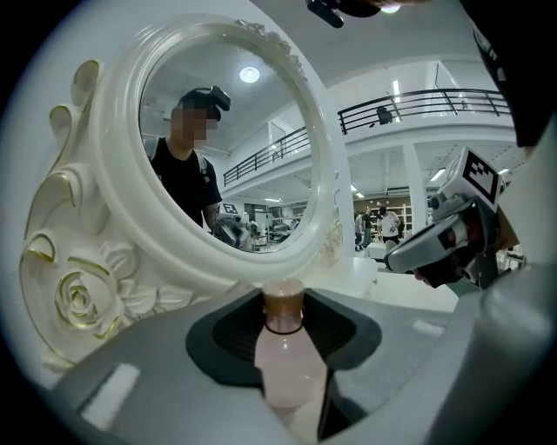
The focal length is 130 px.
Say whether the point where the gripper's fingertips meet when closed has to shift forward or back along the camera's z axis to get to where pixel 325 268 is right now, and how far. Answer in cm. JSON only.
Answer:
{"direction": "forward", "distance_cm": 24.4}

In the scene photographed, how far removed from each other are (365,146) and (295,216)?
2.91 metres

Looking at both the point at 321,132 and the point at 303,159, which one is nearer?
the point at 321,132

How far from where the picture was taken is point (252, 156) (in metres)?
4.15

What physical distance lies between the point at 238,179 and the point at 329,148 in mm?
4701

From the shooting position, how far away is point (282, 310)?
0.09m

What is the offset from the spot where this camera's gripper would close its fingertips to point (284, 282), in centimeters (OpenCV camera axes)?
(-0.5, -0.3, -0.4)

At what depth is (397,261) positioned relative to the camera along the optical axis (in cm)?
12.1

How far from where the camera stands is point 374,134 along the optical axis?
2014 millimetres

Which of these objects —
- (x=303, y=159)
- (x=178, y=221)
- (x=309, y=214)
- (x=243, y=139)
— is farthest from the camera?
(x=243, y=139)

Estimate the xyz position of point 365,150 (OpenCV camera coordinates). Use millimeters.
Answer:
(1774, -1525, 2244)

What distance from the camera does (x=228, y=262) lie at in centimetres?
12.8

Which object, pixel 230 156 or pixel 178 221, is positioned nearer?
pixel 178 221

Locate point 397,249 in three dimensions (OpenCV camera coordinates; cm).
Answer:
(13.9, 3.1, 12.5)

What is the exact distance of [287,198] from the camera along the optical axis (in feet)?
14.92

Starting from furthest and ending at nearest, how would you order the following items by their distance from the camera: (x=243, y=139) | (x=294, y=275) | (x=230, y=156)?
(x=230, y=156) > (x=243, y=139) > (x=294, y=275)

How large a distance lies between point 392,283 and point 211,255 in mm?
561

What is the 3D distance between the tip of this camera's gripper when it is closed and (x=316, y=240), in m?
0.20

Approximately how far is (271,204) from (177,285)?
485.4cm

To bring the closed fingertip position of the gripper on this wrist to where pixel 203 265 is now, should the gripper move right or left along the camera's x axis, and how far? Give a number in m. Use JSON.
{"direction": "left", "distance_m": 0.079}

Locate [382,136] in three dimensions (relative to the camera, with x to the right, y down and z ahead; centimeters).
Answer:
(206.8, -177.3, 197.8)

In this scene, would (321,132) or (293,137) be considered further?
(293,137)

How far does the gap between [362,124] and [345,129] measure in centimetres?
47.9

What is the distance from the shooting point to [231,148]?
4.63 metres

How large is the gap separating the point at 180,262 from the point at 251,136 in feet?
16.79

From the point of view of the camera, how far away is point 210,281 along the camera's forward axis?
0.370ft

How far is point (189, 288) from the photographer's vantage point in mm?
102
